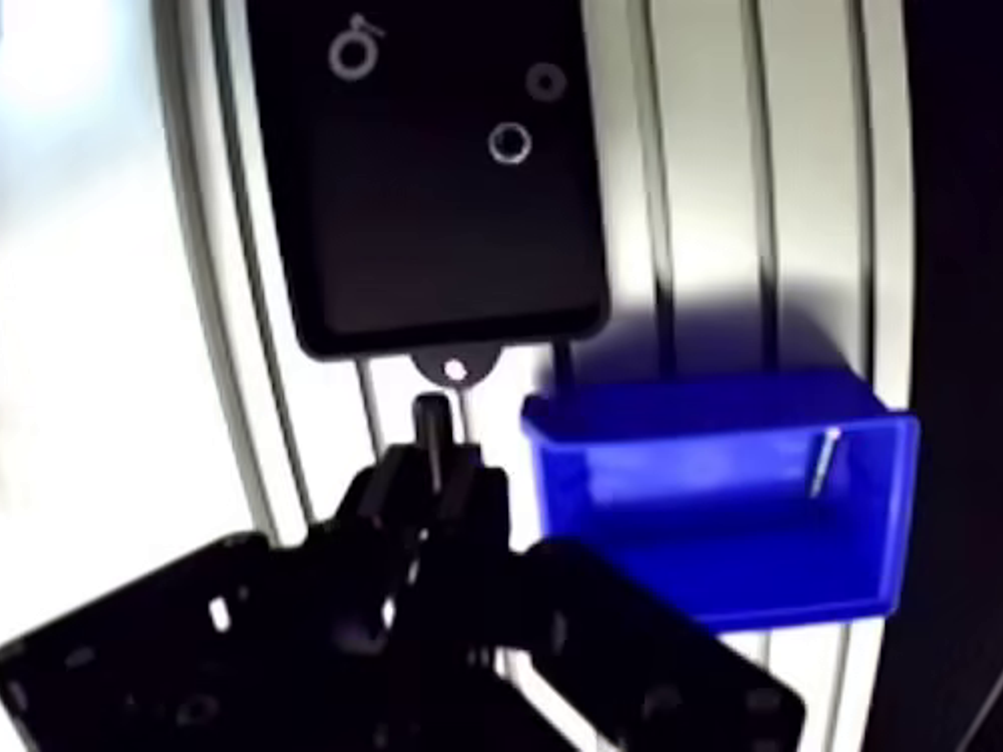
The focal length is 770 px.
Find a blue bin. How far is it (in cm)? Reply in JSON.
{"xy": [727, 479], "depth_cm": 38.5}
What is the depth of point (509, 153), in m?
0.33
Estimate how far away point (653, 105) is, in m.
0.33
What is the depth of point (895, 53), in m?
0.31
